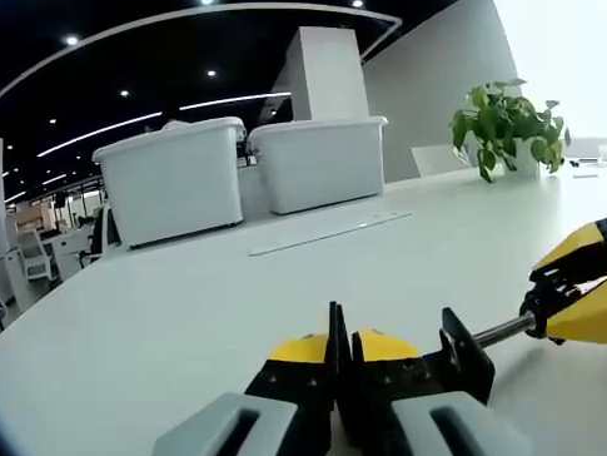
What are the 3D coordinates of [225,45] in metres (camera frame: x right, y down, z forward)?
(-1.184, -2.439, 2.942)

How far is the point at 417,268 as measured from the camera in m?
0.238

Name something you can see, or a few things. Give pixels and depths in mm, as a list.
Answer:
- white desk (187, 313): 232 mm
- black clamp fixture (467, 357): 73 mm

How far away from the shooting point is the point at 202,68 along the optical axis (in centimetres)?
337.8

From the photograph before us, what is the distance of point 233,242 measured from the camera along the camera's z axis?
1.646 ft

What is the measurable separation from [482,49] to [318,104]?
183.3cm

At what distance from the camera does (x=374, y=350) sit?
0.276 feet

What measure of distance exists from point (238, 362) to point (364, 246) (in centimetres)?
23.2

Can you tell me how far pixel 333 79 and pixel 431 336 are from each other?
3042 mm

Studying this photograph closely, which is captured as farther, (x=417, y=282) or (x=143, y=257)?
(x=143, y=257)

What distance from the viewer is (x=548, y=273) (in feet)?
0.284

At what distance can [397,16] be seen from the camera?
2.417m

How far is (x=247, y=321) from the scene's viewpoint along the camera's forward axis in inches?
8.17

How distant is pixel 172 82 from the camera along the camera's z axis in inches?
138.19

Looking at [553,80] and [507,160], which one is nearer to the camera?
[507,160]

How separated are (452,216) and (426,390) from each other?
1.282ft

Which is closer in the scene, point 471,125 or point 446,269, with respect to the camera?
point 446,269

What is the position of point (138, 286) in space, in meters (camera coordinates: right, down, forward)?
(-0.239, 0.087, 0.322)
